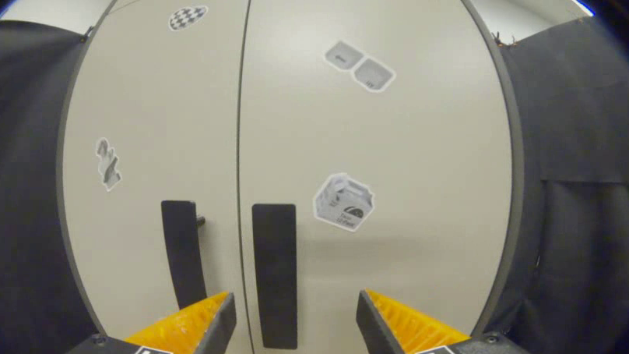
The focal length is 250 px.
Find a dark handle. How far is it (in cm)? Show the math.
Pixel: (275, 253)
Edges: (256, 276), (296, 276)
Size in the image = 296 - 256 = 40 px
True size ≈ 3.1 cm
Distance = focal length * true size / size in the image = 250 * 3.1 / 40 = 19.4 cm
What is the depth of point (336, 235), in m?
0.199
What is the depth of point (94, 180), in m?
0.212
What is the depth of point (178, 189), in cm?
20.7
